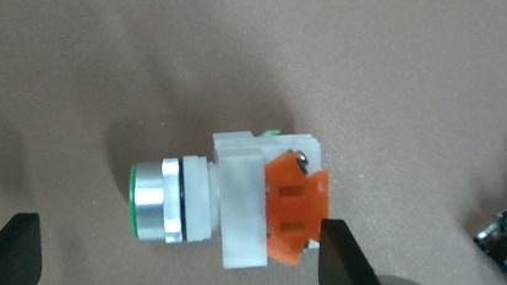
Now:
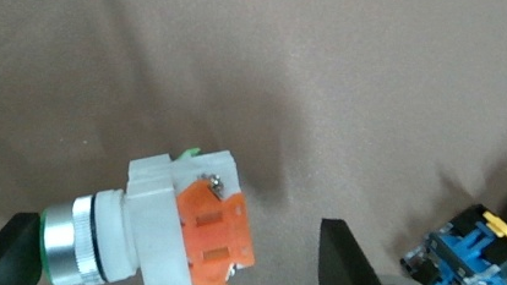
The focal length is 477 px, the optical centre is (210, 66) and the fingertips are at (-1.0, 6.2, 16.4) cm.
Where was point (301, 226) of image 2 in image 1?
[372, 204]
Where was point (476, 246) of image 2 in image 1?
out of view
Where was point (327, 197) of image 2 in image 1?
[397, 175]
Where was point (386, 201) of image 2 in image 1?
[456, 178]
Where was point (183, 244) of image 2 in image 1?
[264, 213]
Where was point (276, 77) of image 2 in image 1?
[343, 57]
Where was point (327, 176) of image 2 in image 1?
[396, 154]
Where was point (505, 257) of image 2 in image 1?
out of view
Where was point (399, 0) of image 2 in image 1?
out of view
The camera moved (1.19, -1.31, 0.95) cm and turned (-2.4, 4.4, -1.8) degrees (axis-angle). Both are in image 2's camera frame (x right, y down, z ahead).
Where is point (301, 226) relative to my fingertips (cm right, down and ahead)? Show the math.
In image 1: (372, 204)
Lens distortion: small
Without the rotation = (372, 204) rotated by (2.4, -4.4, 1.8) degrees = (327, 184)
Parallax in y = 184 − 226 = -42 px
Pixels from centre = 184 − 66 = 118 px
Depth = (focal length × move down − pixels from centre × move ahead) ÷ parallax = (477 × (-1.31) − 118 × 0.95) ÷ (-42) = (-624.87 − 112.1) ÷ (-42) = -736.97 ÷ (-42) = 17.5 cm
Right of the camera = (x − centre x) × depth ÷ focal length = (301 − 210) × 17.5 ÷ 477 = 3.3 cm
Down from the camera = (y − centre y) × depth ÷ focal length = (226 − 66) × 17.5 ÷ 477 = 5.9 cm
From the fingertips = (right, down, depth) − fingertips = (3.3, 5.9, 17.5) − (-1.0, 6.2, 16.4) = (4.3, -0.3, 1.1) cm
If I closed now, would that point be between the fingertips? maybe
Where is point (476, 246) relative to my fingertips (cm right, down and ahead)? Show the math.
In image 1: out of view, so can't triangulate
Depth ≈ 16.7 cm
Right of the camera = (x − centre x) × depth ÷ focal length = (476 − 210) × 16.7 ÷ 477 = 9.3 cm
Down from the camera = (y − centre y) × depth ÷ focal length = (246 − 66) × 16.7 ÷ 477 = 6.3 cm
From the fingertips = (right, down, depth) − fingertips = (9.3, 6.3, 16.7) − (-1.0, 6.2, 16.4) = (10.3, 0.1, 0.3) cm
If I closed now, would that point be between the fingertips? no
